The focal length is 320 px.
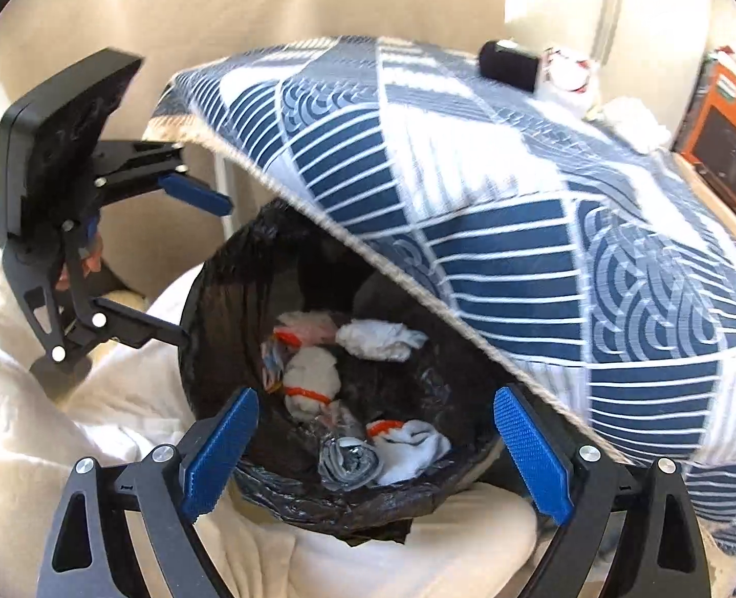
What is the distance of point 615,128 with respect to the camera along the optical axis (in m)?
0.230

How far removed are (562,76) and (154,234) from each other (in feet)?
2.305

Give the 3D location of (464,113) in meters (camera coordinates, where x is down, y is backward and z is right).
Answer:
(-0.115, -0.164, 0.059)

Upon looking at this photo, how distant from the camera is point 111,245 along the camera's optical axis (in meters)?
0.448

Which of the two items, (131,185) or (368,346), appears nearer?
(131,185)

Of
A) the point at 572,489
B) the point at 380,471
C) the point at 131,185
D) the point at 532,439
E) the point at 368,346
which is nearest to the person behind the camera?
the point at 572,489

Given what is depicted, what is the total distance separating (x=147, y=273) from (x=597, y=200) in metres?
0.720

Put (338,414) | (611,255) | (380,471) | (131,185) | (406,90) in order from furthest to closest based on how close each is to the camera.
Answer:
(338,414)
(380,471)
(406,90)
(131,185)
(611,255)

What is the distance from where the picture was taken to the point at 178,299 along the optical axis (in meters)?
0.366

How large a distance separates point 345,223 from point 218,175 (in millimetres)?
406

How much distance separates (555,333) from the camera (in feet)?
0.411

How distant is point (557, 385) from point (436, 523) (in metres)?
0.223

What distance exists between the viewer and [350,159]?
0.161 m

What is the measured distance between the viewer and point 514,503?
27.7 cm

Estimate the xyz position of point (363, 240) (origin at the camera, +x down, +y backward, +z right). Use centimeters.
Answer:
(-3.6, -19.1, -0.3)

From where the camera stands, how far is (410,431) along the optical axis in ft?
0.904

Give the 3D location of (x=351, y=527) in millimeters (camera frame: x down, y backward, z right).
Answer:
(116, -130, -9)

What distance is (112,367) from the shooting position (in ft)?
0.973

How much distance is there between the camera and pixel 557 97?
22.5cm

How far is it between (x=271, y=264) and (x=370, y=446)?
17.5 centimetres

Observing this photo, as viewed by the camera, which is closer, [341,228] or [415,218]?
[415,218]

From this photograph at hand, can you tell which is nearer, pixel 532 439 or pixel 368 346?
pixel 532 439

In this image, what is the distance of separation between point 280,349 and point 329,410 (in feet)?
0.280
